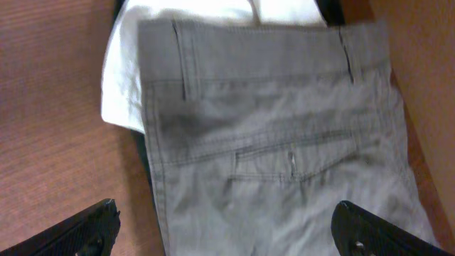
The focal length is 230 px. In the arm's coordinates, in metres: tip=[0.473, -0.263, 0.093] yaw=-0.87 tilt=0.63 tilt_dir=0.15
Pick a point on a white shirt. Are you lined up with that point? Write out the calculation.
White shirt: pixel (232, 13)
Spot straight below the gripper: (184, 182)
Gap right in the picture ≈ 0.036 m
Gap up in the picture ≈ 0.142 m
Picture right, in the arm's axes = (cos(yaw), sin(yaw)) = (cos(-0.87), sin(-0.87)) = (0.645, -0.764)
Picture up, in the arm's axes = (-sin(yaw), cos(yaw)) = (0.764, 0.645)
Move = gap right × picture right + gap up × picture up = 0.036 × (0.645, -0.764) + 0.142 × (0.764, 0.645) = (0.132, 0.064) m
New position = tip + move = (0.473, -0.263) + (0.132, 0.064) = (0.605, -0.199) m
Distance to move = √(0.132² + 0.064²) = 0.147 m
Lined up (within 0.02 m)? 0.147 ≥ 0.02, so no
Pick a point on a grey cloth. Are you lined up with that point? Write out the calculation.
Grey cloth: pixel (275, 153)
Spot straight below the gripper: (184, 182)
Gap right in the picture ≈ 0.084 m
Gap up in the picture ≈ 0.022 m
Picture right, in the arm's axes = (cos(yaw), sin(yaw)) = (cos(-0.87), sin(-0.87)) = (0.645, -0.764)
Picture up, in the arm's axes = (-sin(yaw), cos(yaw)) = (0.764, 0.645)
Move = gap right × picture right + gap up × picture up = 0.084 × (0.645, -0.764) + 0.022 × (0.764, 0.645) = (0.071, -0.050) m
New position = tip + move = (0.473, -0.263) + (0.071, -0.050) = (0.544, -0.313) m
Distance to move = √(0.071² + (-0.050)²) = 0.087 m
Lined up (within 0.02 m)? 0.087 ≥ 0.02, so no
